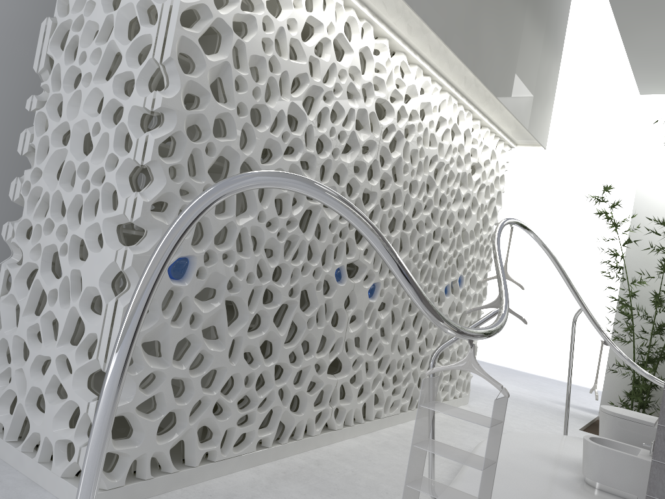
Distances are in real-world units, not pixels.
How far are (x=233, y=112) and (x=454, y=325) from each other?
5.43ft

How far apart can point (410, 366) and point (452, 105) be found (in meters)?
2.49

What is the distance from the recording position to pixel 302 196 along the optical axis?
3760 millimetres

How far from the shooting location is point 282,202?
147 inches

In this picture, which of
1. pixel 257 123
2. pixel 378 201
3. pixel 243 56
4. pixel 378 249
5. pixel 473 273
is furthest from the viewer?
pixel 473 273

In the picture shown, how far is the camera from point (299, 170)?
3689mm

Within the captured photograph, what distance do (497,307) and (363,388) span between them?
157 centimetres

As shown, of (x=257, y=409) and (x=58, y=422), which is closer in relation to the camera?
(x=58, y=422)

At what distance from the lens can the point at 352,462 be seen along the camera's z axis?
412 cm

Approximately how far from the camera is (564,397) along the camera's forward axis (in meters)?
8.54

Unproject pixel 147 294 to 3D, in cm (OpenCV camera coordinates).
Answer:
(-56, 14, 175)

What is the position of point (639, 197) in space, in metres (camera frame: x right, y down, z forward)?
(4.06, -0.69, 7.62)

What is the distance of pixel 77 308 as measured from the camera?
2.93 m

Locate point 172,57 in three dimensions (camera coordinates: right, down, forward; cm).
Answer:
(-77, -92, 277)

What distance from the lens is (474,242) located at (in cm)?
634

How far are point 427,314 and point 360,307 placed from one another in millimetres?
2232

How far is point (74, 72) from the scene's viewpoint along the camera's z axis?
10.7ft

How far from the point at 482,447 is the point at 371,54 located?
3130mm

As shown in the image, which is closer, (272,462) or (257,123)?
(257,123)

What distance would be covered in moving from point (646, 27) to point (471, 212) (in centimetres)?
232

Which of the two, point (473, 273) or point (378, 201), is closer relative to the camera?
point (378, 201)

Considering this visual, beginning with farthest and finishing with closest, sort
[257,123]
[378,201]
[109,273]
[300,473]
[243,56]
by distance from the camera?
[378,201] > [300,473] > [257,123] > [243,56] > [109,273]

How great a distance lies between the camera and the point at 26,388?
317cm
